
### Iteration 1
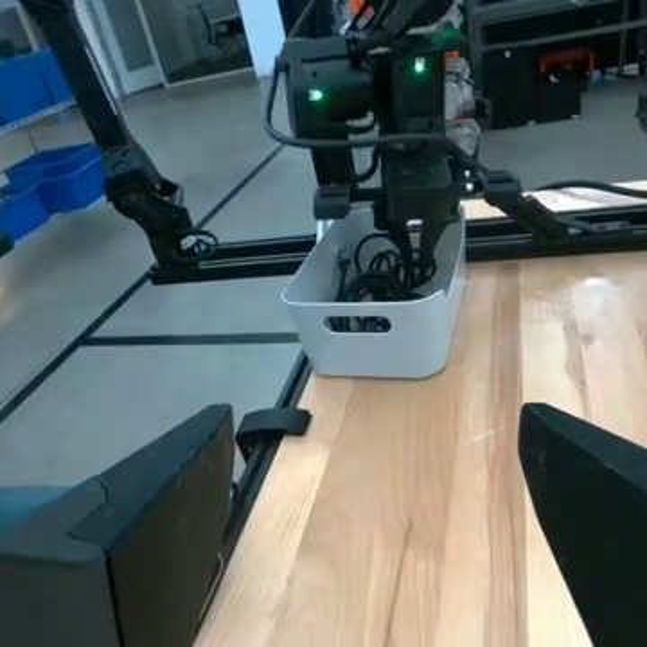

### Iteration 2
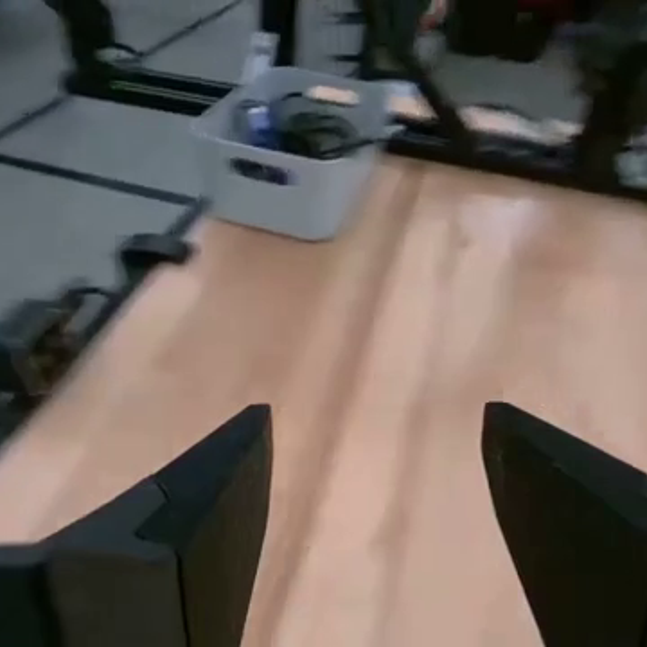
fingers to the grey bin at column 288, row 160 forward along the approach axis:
38.4 cm
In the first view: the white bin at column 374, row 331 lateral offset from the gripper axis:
right 3.6 cm
